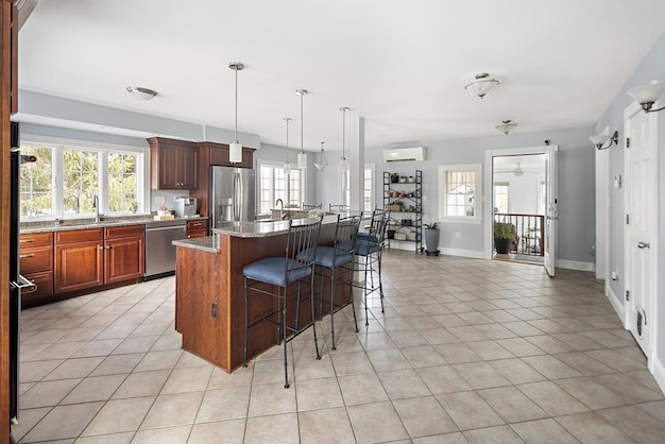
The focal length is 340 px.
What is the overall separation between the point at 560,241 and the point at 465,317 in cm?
379

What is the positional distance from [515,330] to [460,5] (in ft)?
9.29

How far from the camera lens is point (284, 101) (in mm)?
4316

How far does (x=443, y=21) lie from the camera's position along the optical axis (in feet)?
7.73

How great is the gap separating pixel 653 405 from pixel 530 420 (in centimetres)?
86

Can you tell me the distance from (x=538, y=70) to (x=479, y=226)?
4.14m

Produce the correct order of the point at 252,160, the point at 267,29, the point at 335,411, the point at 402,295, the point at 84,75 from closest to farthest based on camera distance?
the point at 335,411 → the point at 267,29 → the point at 84,75 → the point at 402,295 → the point at 252,160

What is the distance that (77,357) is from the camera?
269 centimetres

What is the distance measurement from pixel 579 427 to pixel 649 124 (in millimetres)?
2324

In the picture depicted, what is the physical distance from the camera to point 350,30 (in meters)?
2.46

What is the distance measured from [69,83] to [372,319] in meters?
4.10

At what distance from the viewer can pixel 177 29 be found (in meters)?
2.46

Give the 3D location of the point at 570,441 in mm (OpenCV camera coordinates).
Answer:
(1258, 1157, 1788)

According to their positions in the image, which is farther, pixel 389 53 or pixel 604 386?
pixel 389 53

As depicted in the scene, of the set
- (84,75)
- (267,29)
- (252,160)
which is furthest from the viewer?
(252,160)

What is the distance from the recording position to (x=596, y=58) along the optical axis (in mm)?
2996

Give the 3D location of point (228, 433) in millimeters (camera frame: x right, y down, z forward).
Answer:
(-563, 1153, 1839)

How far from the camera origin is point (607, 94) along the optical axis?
397 centimetres

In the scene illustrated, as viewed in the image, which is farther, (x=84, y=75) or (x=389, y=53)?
(x=84, y=75)

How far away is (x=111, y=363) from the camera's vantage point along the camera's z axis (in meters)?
2.60

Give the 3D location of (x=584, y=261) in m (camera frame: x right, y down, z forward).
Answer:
(4.41, 0.70, 5.92)

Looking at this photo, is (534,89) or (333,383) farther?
(534,89)

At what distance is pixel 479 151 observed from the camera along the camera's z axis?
22.6 ft
